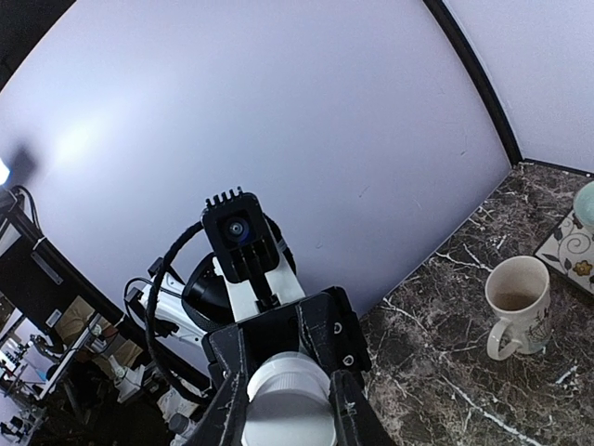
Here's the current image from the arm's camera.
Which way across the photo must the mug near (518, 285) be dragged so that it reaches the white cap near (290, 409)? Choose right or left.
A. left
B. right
A.
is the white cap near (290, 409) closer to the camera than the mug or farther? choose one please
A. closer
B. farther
A.
